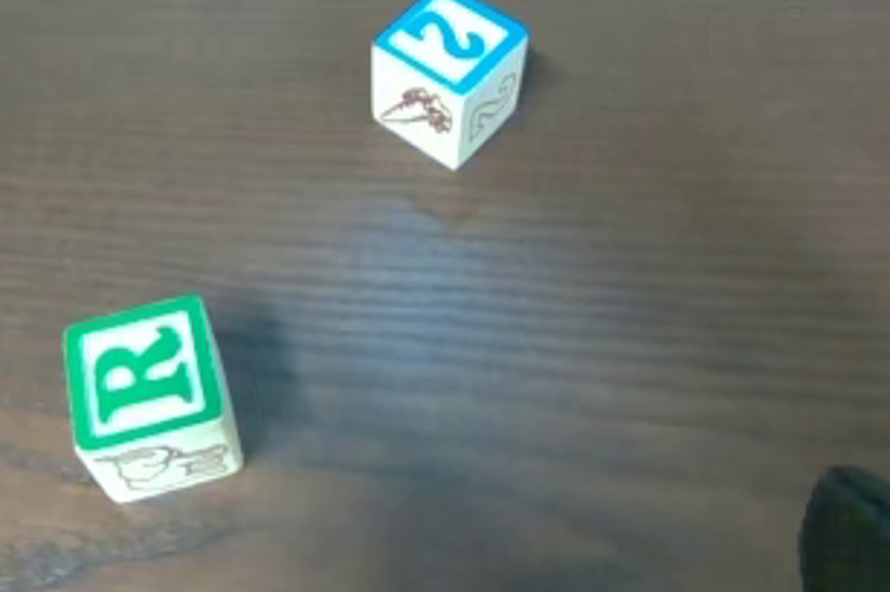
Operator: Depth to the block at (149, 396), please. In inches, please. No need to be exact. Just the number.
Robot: 7
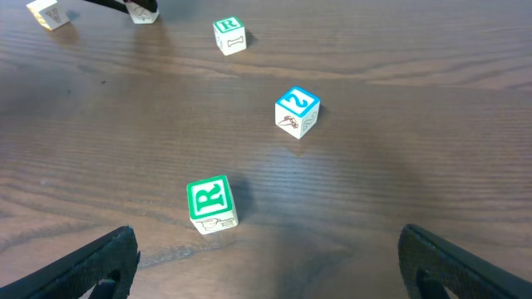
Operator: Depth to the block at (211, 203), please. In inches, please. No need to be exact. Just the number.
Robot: 7
